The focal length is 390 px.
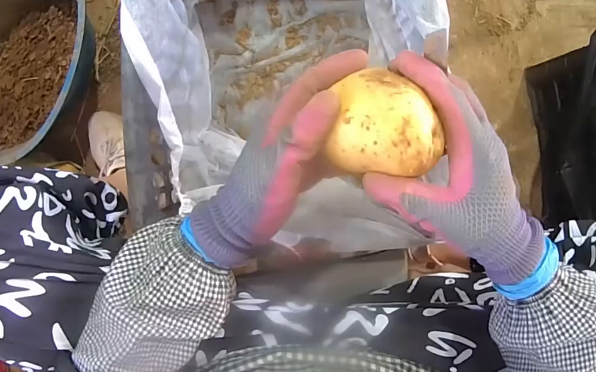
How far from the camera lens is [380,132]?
0.23 meters

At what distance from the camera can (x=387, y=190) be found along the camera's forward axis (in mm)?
241

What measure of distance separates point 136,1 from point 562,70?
0.65 m

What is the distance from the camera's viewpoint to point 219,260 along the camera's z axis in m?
0.27

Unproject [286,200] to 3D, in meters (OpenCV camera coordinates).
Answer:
(-0.007, 0.009, 0.252)

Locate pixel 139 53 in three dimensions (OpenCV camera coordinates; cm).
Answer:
(-17.3, -14.1, 37.6)

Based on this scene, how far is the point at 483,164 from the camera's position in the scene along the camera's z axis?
23.3cm

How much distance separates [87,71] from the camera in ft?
2.10

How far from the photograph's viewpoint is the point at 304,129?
0.24m

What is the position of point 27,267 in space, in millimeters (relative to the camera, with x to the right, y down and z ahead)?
(-214, 62, 245)

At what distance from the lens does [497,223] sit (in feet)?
0.78

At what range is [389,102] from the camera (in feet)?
0.73

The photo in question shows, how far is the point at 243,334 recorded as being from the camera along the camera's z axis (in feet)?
1.18

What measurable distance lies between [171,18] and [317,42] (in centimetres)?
27.1

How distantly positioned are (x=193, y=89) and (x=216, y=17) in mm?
173

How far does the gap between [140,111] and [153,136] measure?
3.6 centimetres
